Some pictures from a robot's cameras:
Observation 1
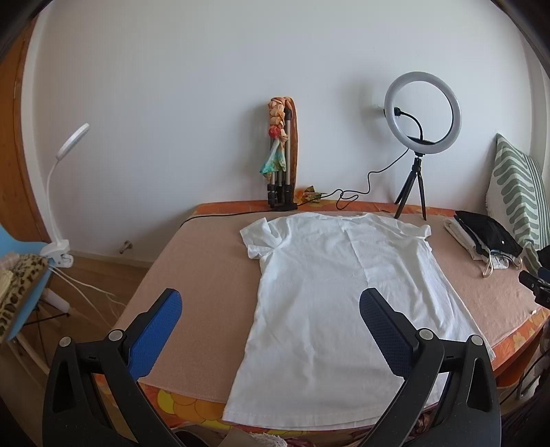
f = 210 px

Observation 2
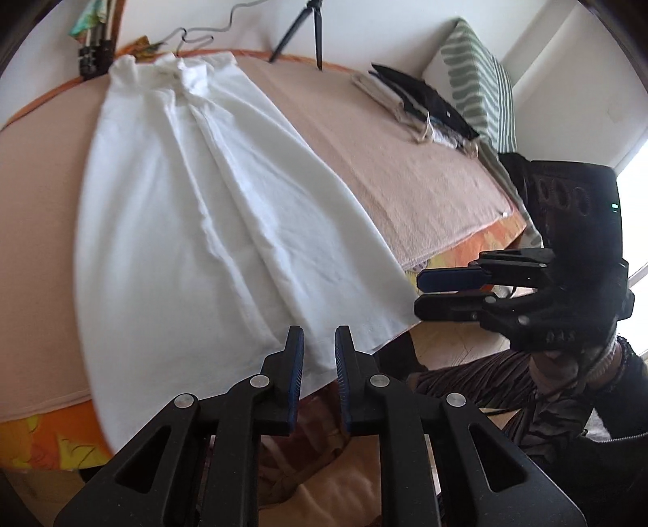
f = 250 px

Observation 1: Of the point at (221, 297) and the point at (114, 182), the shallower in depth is the point at (221, 297).
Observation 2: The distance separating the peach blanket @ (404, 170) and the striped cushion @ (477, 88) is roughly 63.5 centimetres.
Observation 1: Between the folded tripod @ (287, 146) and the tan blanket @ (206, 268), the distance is 37.5 centimetres.
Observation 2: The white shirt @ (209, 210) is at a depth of 14.8 centimetres.
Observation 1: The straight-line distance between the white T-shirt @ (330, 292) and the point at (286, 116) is 44.0 centimetres.
